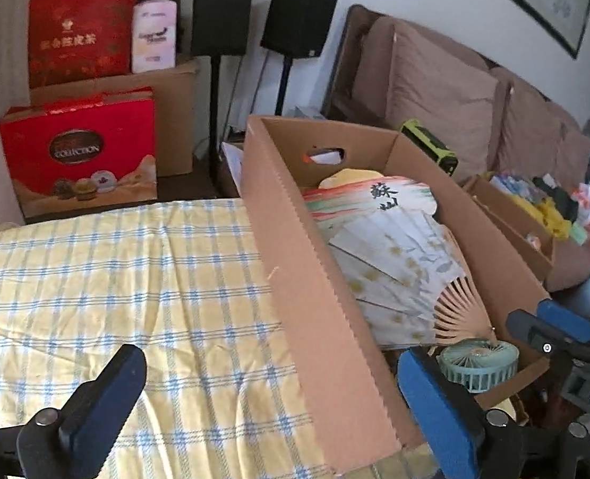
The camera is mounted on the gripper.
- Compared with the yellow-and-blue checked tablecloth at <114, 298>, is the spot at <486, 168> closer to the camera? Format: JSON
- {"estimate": false}
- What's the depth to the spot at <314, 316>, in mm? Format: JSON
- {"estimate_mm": 234}
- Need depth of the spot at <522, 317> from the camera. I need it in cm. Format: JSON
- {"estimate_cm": 20.5}
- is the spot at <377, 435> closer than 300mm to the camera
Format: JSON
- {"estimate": true}
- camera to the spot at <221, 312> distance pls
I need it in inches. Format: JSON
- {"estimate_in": 12.0}
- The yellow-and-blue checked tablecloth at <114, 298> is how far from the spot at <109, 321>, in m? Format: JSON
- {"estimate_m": 0.027}
